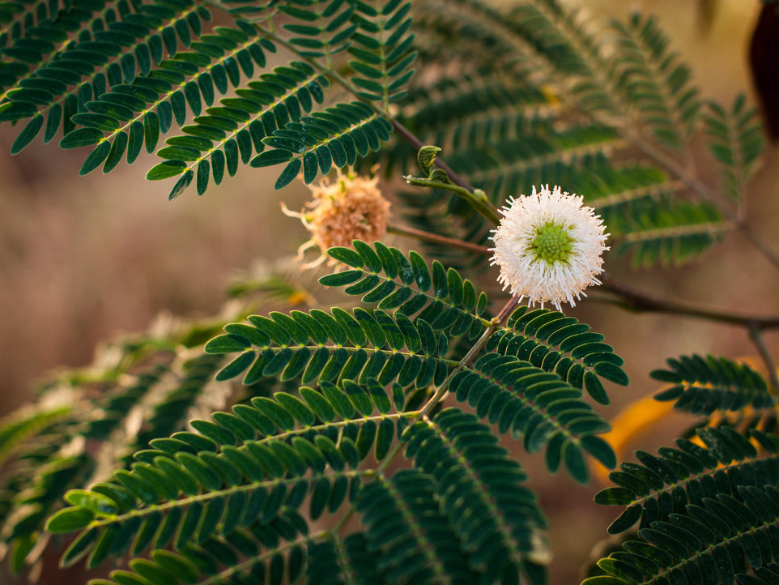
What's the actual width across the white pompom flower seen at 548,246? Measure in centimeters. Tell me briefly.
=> The white pompom flower seen at 548,246 is approximately 2.2 cm in width.
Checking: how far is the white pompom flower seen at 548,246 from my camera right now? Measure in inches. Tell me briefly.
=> The white pompom flower seen at 548,246 sits 4.7 in from the camera.
